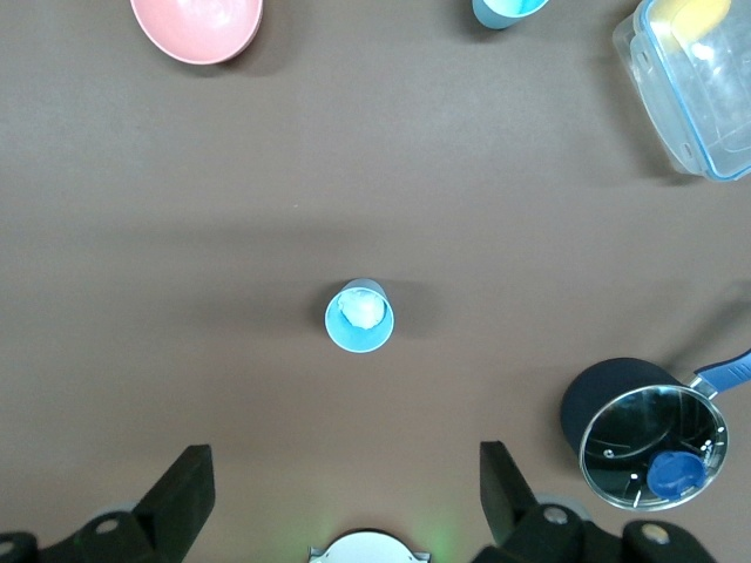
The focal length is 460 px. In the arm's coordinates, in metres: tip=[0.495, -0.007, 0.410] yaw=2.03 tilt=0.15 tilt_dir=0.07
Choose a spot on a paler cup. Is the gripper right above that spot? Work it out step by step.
Paler cup: at (359, 318)
Where the gripper would land: (385, 247)
Offset right in the picture ~ -0.032 m
Offset up in the picture ~ -0.086 m
Picture right, in the arm's axes = (cos(yaw), sin(yaw)) = (cos(2.03), sin(2.03)) = (-0.443, 0.896)
Picture up, in the arm's axes = (-sin(yaw), cos(yaw)) = (-0.896, -0.443)
Move = offset right * picture right + offset up * picture up = -0.032 * (-0.443, 0.896) + (-0.086) * (-0.896, -0.443) = (0.091, 0.009) m
Target = tip + move = (0.495, -0.007) + (0.091, 0.009) = (0.586, 0.002) m
Distance to move = sqrt(0.091**2 + 0.009**2) = 0.091 m
Lined up (within 0.02 m)? 0.091 >= 0.02, so no
